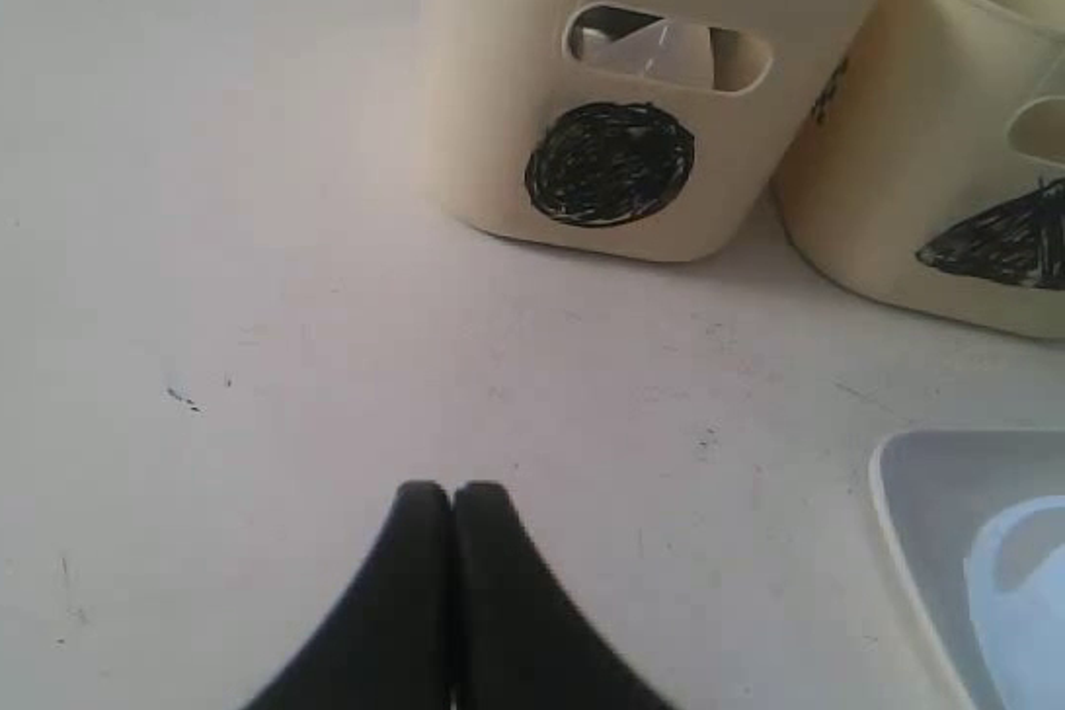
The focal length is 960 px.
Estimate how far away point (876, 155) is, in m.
0.410
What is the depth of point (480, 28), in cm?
35.8
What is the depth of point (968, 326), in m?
0.455
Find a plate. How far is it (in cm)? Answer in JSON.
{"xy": [987, 593], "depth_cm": 31.9}
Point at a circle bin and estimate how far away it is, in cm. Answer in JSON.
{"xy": [636, 67], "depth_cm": 37.2}
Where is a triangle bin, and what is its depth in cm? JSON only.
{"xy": [968, 125], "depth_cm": 38.0}
